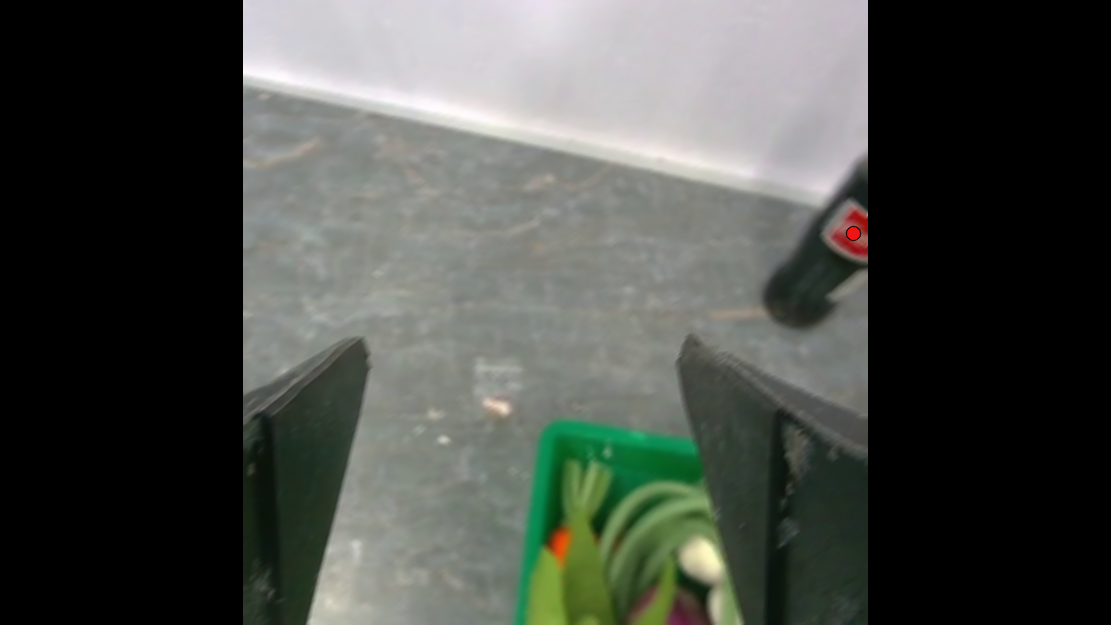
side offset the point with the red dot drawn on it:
Right by 245 millimeters.
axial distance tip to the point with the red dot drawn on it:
205 millimeters.
